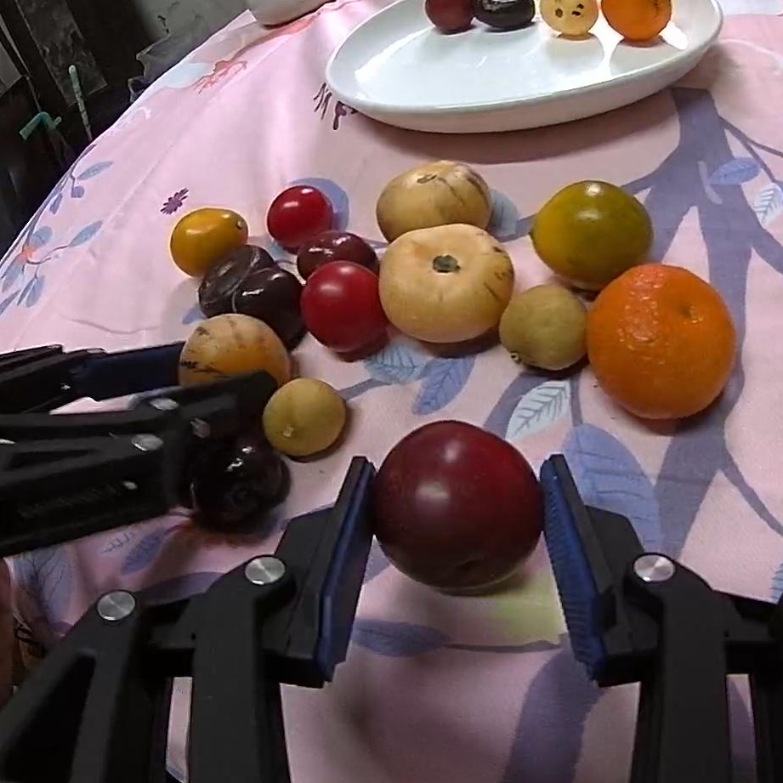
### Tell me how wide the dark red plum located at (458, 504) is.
Looks like 1.5 inches.

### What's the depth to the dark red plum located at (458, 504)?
Looks like 4.0 inches.

